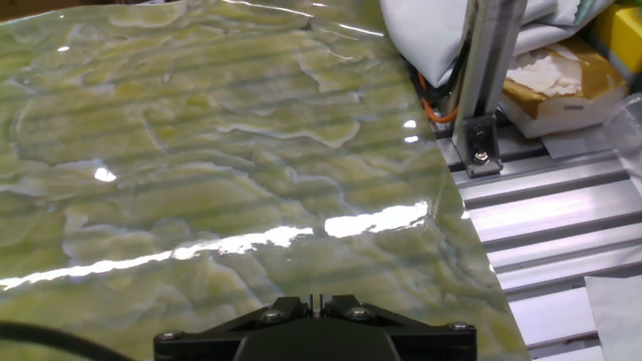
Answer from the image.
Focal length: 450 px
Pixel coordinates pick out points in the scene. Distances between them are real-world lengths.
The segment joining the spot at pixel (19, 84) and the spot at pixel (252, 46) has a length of 10.5 inches.
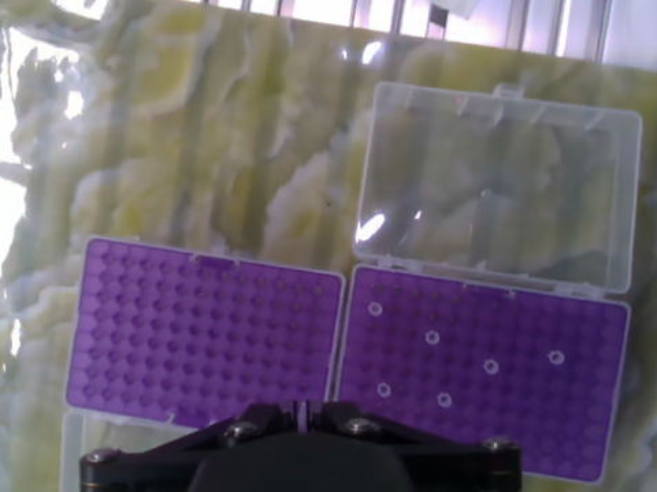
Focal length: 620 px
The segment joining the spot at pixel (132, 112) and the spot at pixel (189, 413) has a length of 6.3 inches.
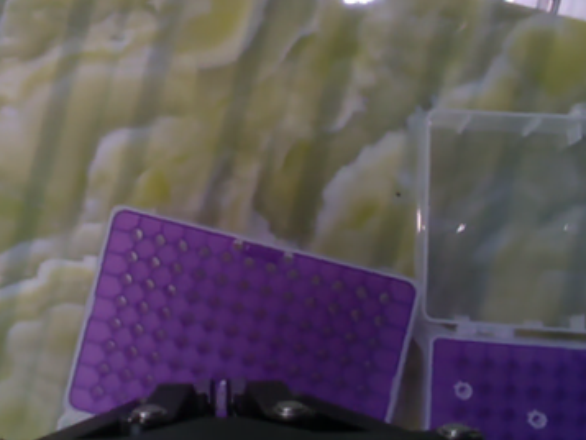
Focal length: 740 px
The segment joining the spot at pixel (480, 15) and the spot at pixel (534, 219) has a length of 3.6 inches.
